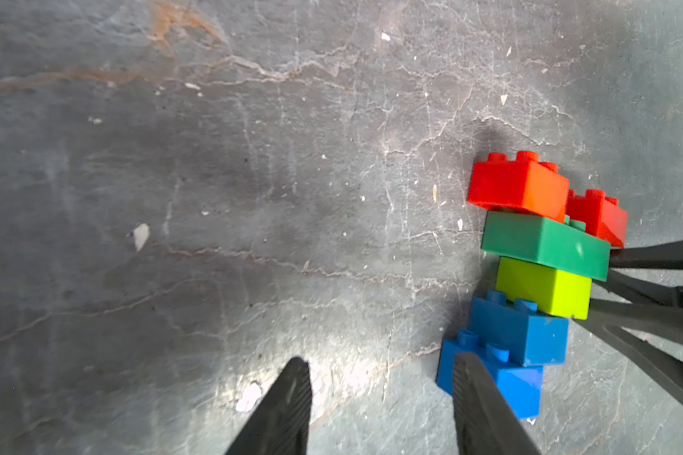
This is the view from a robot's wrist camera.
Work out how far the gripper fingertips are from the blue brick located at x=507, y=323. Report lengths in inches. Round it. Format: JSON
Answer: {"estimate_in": 3}
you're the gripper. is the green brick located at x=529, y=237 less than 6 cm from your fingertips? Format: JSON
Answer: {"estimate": false}
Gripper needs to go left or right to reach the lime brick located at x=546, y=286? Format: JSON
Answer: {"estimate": "right"}
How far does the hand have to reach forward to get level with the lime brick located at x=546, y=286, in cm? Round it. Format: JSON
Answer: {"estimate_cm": 6}
